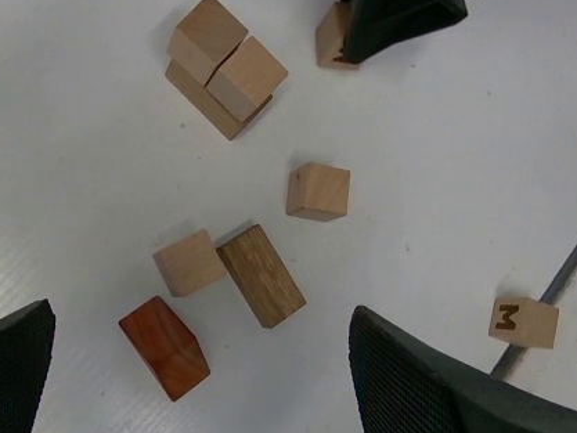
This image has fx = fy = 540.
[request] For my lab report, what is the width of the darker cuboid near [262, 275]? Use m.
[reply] Approximately 0.033 m.
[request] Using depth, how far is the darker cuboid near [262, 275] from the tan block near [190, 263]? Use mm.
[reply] About 52 mm, straight-line.
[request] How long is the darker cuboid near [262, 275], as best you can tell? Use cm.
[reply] It comes to about 6.1 cm.
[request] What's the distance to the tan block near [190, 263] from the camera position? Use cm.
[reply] It's 30.9 cm away.
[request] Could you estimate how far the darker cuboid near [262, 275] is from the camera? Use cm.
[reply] About 33.7 cm from the camera.
